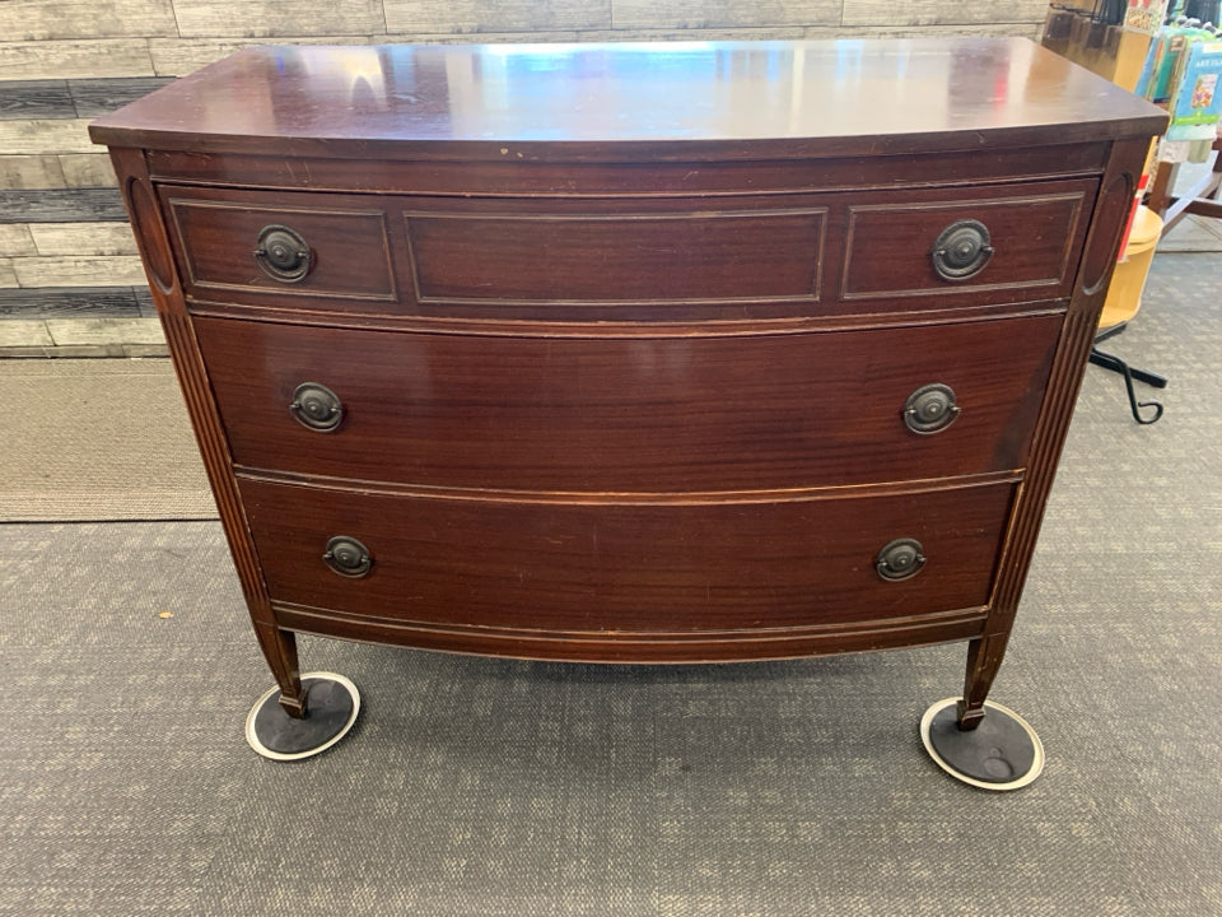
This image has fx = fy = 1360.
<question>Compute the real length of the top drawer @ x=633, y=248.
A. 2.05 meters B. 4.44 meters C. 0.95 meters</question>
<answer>C. 0.95 meters</answer>
